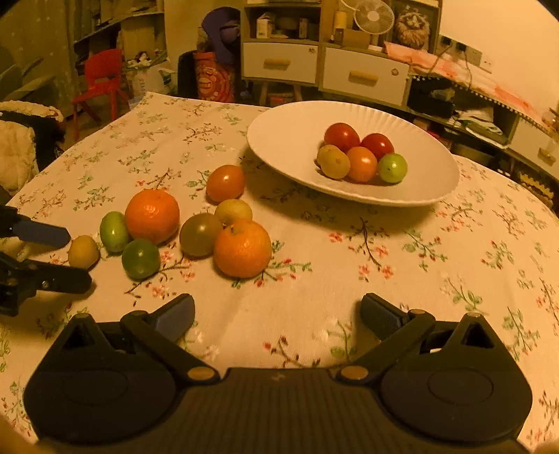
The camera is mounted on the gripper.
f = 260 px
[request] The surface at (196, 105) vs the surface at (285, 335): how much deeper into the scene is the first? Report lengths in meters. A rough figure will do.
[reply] 0.25 m
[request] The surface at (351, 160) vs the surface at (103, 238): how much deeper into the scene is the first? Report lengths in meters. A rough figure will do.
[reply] 0.05 m
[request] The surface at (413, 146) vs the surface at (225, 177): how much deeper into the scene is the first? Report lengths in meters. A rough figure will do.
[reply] 0.05 m
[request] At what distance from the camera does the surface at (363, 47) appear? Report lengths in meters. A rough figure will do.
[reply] 0.82 m
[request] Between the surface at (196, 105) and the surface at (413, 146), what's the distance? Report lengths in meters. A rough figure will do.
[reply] 0.34 m
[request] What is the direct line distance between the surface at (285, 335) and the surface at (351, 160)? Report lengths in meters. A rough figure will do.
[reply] 0.16 m
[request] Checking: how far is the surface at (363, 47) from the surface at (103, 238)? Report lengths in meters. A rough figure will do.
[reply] 1.14 m
